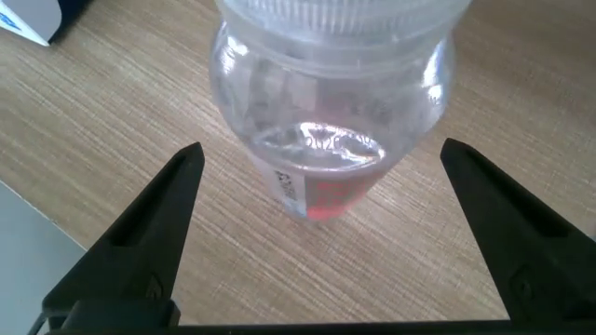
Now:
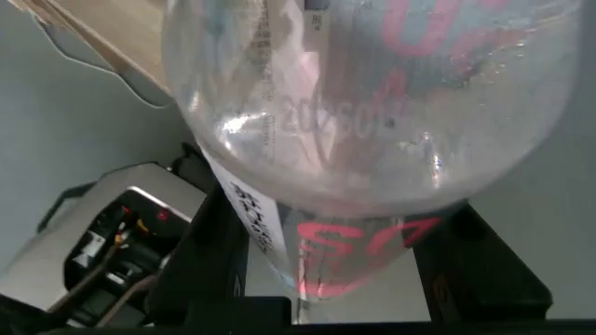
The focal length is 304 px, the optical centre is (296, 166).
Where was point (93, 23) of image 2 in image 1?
out of view
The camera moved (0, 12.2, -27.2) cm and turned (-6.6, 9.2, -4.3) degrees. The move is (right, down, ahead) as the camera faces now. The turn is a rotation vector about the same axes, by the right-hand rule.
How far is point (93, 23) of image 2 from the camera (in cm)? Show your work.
Same point in image 1: out of view, so can't triangulate
Depth by eye ≈ 45.8 cm
